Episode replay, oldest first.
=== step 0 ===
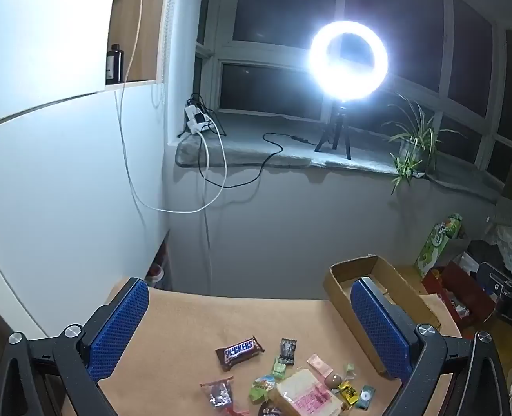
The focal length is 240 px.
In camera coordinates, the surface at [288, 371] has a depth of 13.2 inches.
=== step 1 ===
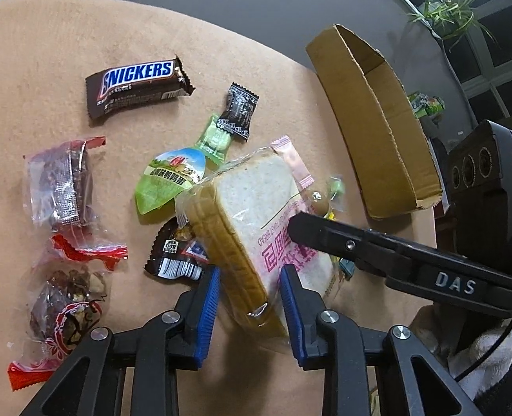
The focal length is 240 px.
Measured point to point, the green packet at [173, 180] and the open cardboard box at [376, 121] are 8.2 inches apart.
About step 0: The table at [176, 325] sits 15.4 inches from the camera.
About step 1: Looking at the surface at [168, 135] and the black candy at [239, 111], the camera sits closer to the surface at [168, 135].
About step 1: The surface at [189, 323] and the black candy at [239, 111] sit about 6.2 inches from each other.
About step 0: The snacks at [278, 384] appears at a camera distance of 11.0 inches.
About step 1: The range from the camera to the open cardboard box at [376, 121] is 8.6 inches.
